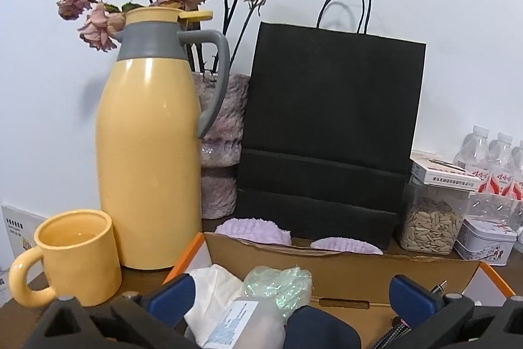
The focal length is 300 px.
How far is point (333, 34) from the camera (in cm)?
38.1
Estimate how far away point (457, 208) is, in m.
0.43
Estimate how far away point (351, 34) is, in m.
0.38
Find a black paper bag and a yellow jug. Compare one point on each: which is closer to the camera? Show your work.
Black paper bag: pixel (331, 109), depth ≈ 41.4 cm
Yellow jug: pixel (151, 120), depth ≈ 28.1 cm
Comparison: 28.1 < 41.4
Closer to the camera: yellow jug
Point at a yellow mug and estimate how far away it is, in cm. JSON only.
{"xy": [75, 247], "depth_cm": 22.6}
